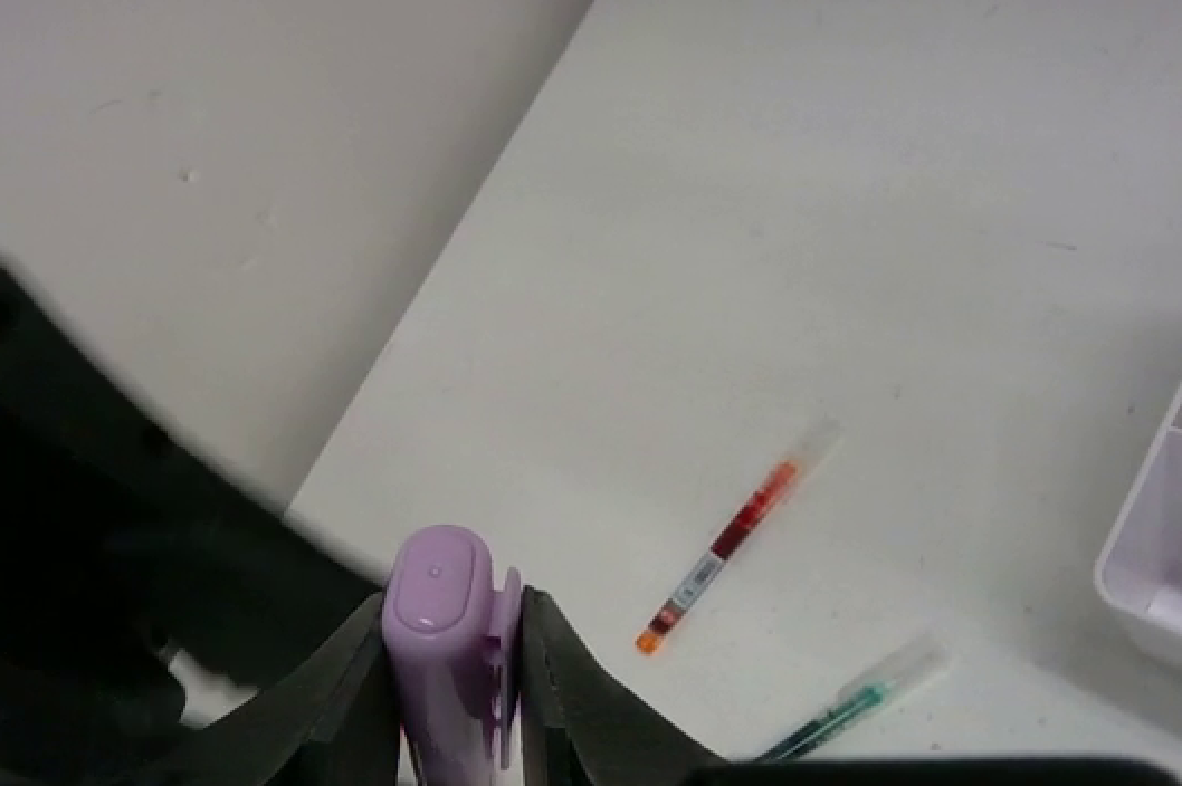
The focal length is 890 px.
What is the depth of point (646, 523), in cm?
45.1
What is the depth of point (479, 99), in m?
0.660
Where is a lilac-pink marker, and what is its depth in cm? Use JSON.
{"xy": [447, 624], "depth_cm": 11.7}
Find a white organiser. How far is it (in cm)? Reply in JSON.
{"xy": [1151, 559], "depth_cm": 27.8}
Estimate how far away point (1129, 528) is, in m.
0.252
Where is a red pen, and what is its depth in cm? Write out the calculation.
Position in the image: (818, 441)
Edge pixels: (637, 647), (835, 422)
Apparent span = sqrt((835 - 637)^2 + (647 - 422)^2) = 300 px
Real span ≈ 13.9 cm
Depth = focal length * real span / apparent span = 890 * 13.9 / 300 = 41.2 cm
